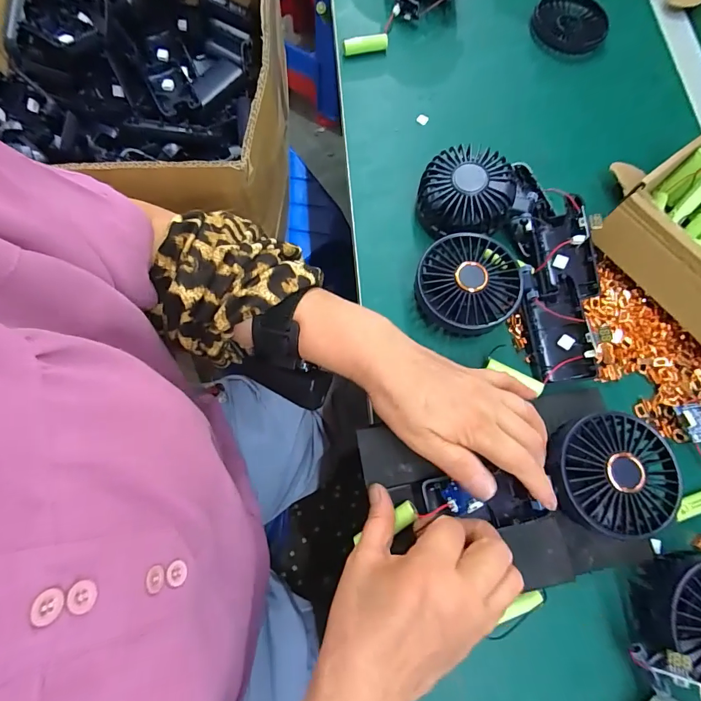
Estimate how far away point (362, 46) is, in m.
0.437
